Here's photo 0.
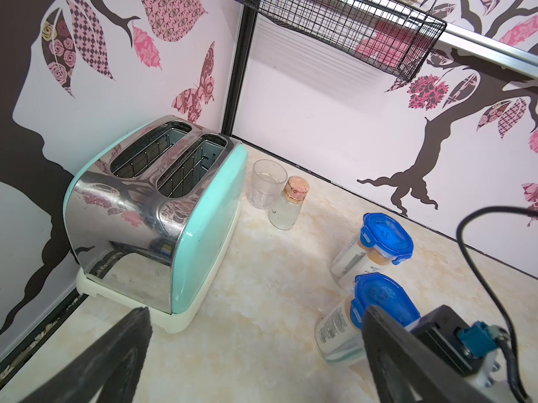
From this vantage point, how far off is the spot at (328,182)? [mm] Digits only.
765
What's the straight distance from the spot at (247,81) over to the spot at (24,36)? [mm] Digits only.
546
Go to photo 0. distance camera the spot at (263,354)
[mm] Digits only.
349
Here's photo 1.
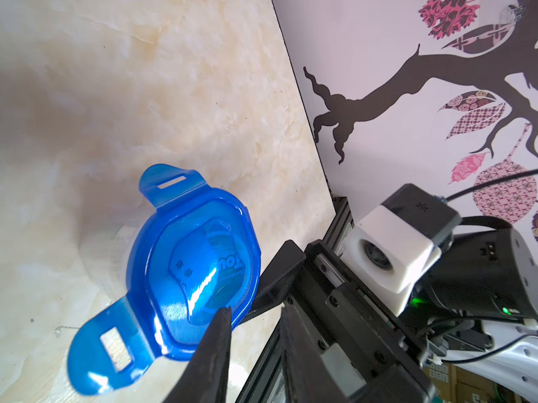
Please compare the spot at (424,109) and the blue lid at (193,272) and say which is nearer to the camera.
blue lid at (193,272)
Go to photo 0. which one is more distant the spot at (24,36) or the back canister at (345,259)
back canister at (345,259)
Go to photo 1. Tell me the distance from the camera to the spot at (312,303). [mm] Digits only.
200
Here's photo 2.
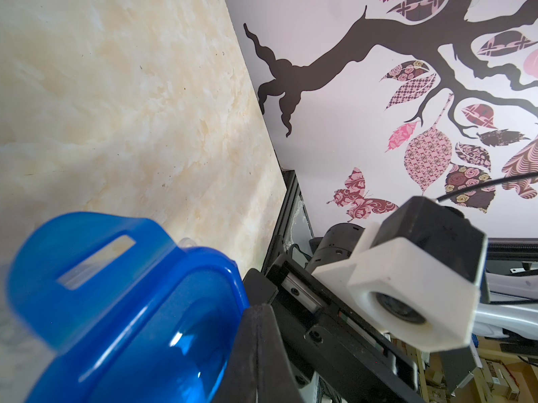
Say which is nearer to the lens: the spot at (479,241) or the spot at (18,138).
spot at (479,241)
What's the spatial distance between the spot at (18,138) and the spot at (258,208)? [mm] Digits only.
350
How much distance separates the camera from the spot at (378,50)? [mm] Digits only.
455
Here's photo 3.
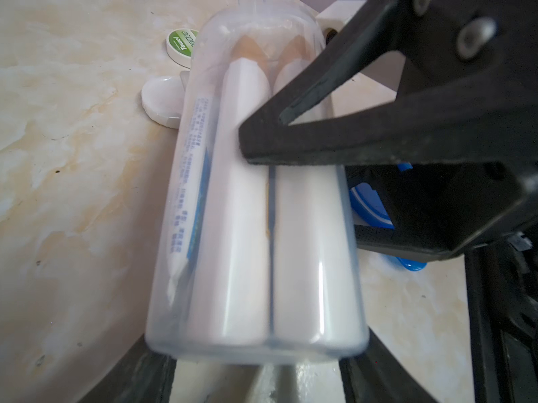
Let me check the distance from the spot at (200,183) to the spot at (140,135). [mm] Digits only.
92
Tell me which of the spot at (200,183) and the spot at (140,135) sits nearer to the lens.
spot at (200,183)
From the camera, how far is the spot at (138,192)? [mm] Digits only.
124
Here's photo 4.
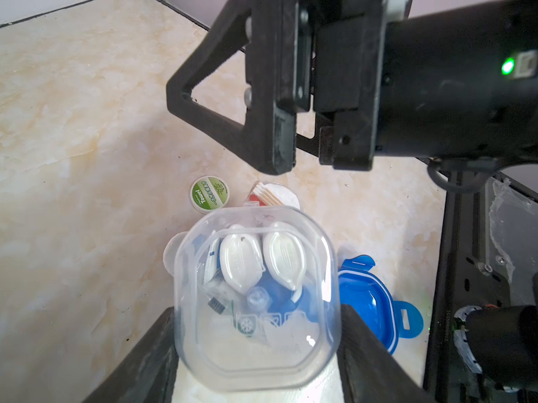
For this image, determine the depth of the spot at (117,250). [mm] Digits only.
217
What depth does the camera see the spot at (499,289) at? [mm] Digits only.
315
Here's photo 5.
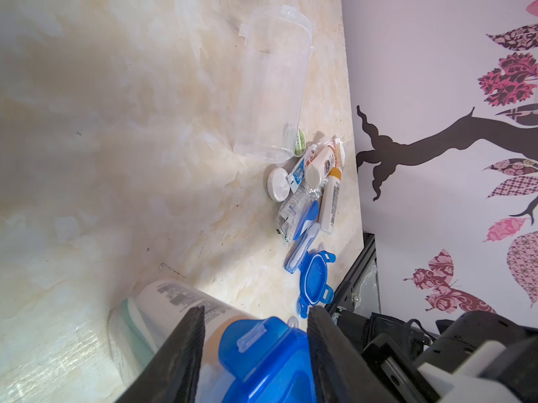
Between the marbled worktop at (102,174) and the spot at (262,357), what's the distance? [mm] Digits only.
163
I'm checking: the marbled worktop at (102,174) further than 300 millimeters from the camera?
Nope
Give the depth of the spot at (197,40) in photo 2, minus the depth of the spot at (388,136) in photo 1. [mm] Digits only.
-255
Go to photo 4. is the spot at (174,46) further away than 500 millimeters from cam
Nope
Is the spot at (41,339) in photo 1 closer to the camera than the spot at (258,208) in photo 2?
Yep
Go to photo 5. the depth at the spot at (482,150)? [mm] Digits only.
524
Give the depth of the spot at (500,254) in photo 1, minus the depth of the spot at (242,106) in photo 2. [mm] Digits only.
-245
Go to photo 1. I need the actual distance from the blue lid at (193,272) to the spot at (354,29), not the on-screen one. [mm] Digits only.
580
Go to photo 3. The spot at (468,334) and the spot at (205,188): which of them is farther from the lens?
spot at (468,334)
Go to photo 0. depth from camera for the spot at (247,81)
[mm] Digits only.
664
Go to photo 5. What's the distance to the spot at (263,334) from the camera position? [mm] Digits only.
107
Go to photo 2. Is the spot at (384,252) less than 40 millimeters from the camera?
Nope
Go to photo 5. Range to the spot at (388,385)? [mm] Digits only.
152
